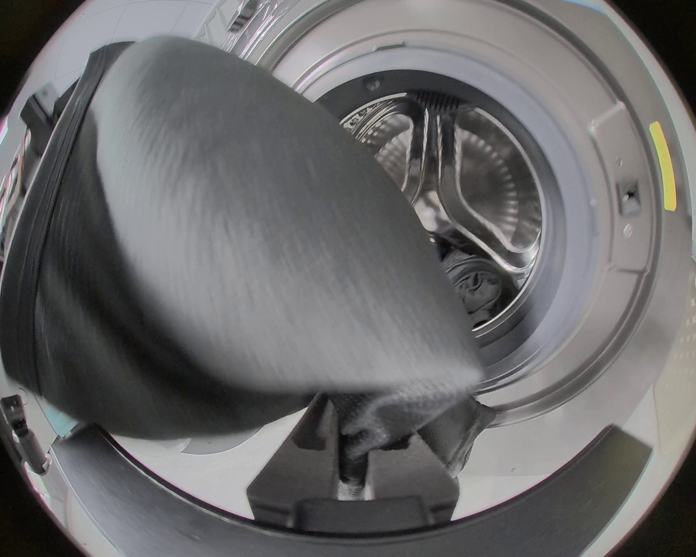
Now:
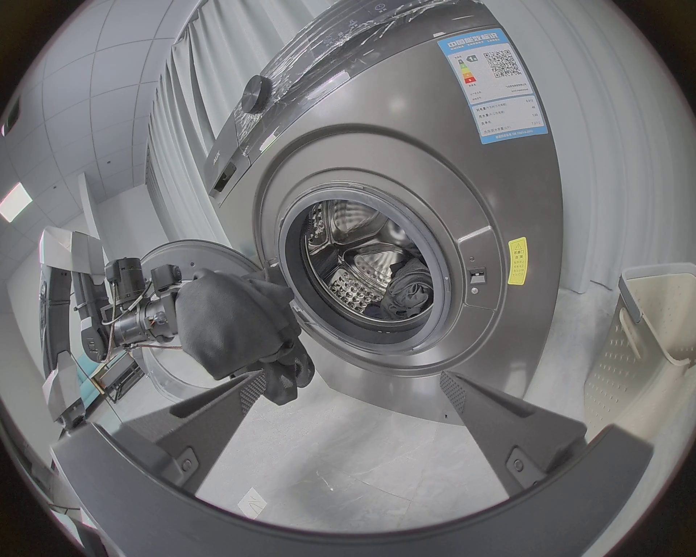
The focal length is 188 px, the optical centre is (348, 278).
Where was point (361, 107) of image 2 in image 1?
out of view
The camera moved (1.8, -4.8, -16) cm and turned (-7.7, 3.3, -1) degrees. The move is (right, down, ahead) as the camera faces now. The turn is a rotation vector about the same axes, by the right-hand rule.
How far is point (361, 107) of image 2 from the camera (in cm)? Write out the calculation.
Same point in image 1: out of view, so can't triangulate
Depth by eye ≈ 15.4 cm
